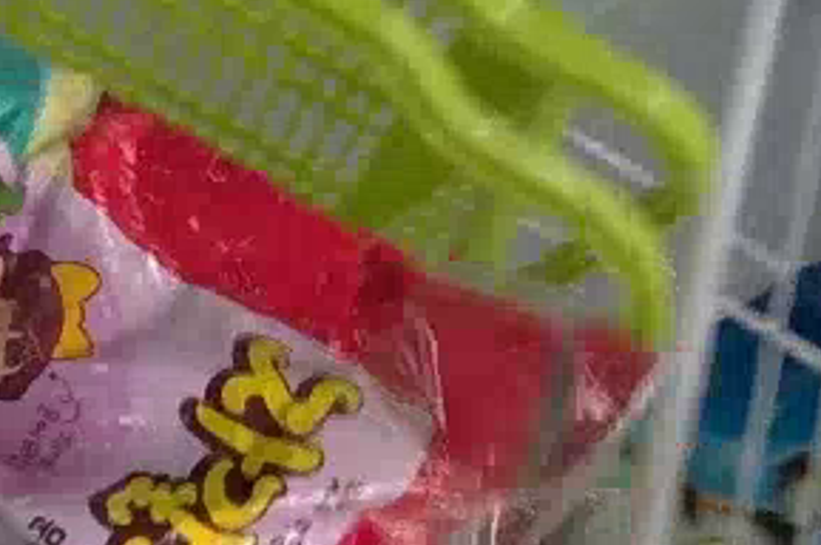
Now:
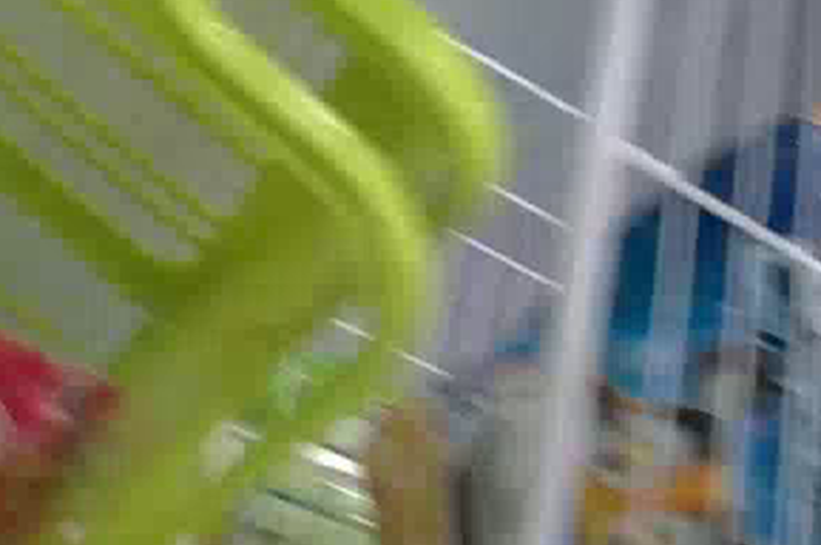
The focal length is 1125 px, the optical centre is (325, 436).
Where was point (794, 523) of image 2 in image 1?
out of view
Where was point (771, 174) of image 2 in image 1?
out of view
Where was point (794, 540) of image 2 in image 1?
out of view
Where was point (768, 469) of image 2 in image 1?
out of view
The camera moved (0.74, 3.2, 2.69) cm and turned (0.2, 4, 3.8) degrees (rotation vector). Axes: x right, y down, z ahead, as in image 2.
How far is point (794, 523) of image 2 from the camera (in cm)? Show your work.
Same point in image 1: out of view, so can't triangulate
Depth ≈ 38.2 cm
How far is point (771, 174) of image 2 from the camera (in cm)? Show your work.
Same point in image 1: out of view, so can't triangulate
Depth ≈ 42.2 cm
